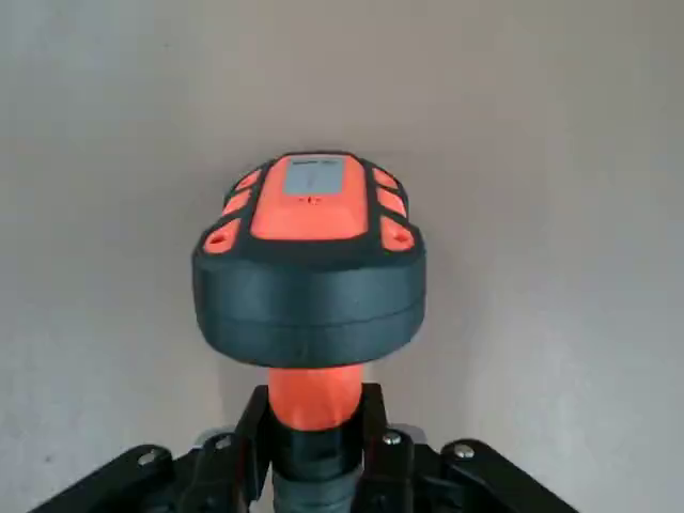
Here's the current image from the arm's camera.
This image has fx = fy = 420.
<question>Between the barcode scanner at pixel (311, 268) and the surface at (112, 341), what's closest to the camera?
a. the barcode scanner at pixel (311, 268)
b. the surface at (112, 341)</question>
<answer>a.</answer>
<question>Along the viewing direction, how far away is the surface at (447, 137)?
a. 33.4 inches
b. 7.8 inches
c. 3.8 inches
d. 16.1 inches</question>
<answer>b.</answer>
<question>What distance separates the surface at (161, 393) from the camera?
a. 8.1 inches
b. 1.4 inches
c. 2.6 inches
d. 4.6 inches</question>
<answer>a.</answer>
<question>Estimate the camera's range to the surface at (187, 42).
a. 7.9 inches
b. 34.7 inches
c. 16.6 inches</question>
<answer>a.</answer>
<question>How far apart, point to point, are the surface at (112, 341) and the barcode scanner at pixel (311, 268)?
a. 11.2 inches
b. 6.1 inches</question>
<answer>b.</answer>
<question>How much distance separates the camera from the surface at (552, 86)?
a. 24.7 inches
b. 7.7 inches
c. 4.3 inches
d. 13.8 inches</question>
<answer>b.</answer>
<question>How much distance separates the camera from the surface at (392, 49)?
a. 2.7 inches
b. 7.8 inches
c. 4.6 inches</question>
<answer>b.</answer>
